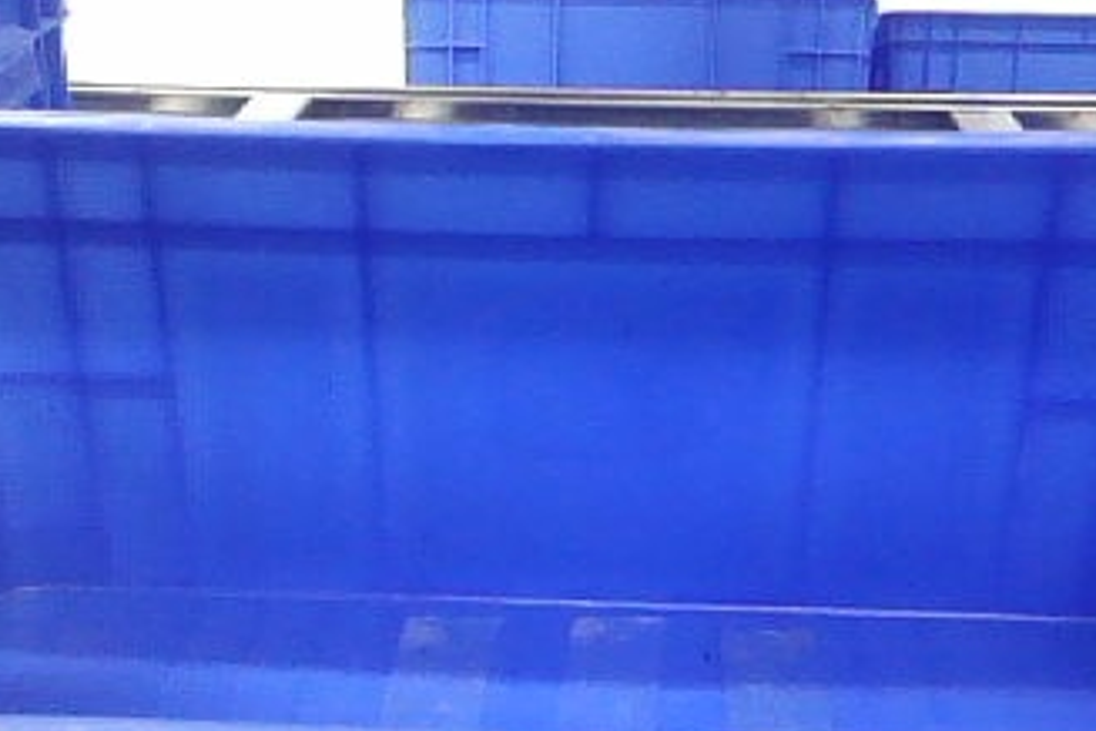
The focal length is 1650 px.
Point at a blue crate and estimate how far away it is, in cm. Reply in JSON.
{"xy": [487, 15], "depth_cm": 151.3}
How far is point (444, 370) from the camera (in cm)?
51.6
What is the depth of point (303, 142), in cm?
48.6
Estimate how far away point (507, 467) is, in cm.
53.0
